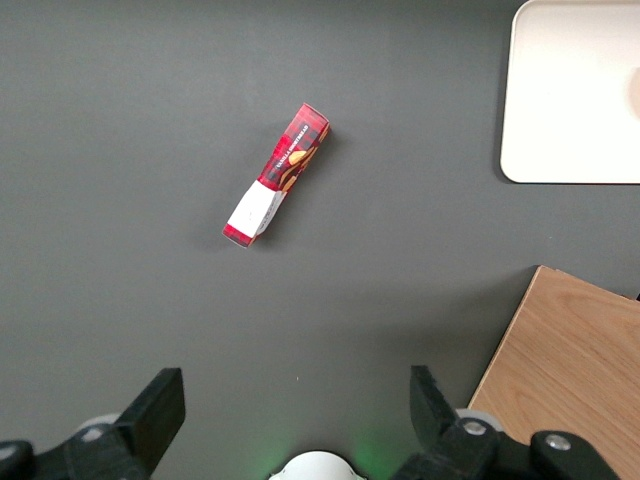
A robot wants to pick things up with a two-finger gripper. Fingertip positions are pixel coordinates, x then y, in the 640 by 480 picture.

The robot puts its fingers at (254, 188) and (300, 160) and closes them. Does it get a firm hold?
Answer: No

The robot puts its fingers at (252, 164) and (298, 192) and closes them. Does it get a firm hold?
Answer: Yes

